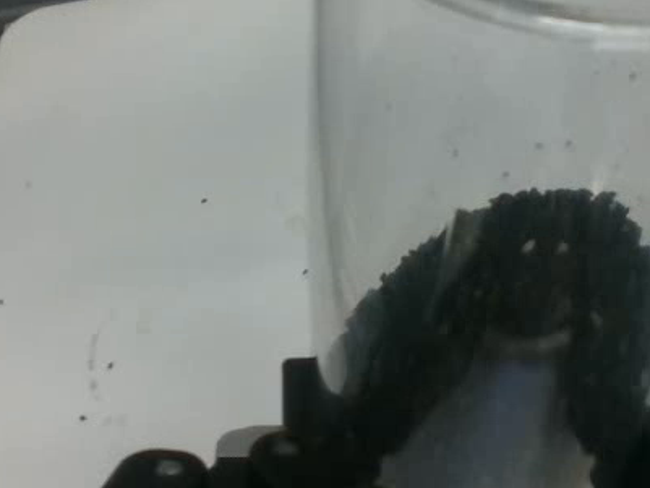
### Camera distance of the surface at (146, 209) in mm? Format: JSON
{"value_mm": 517}

### What's the camera depth reading for the surface at (33, 80) in mm? Format: JSON
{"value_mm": 615}

### How much deeper does the surface at (222, 188) sit in the image than the surface at (98, 385) in mm? Format: JSON
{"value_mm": 71}

### I want to know how far the surface at (287, 302) is from the camera. In mm, please. Format: JSON
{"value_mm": 458}

### What's the z-distance of the surface at (5, 291) from the camera in mm? Format: JSON
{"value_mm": 496}

### Report the depth value at the surface at (141, 250). In mm, please. Format: JSON
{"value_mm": 498}

### What distance separates the surface at (5, 291) from the surface at (287, 302) in mm? Format: JSON
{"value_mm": 150}

### Give an estimate of the distance between the surface at (98, 385) and the surface at (33, 80). In mm, please. Format: JSON
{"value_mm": 252}

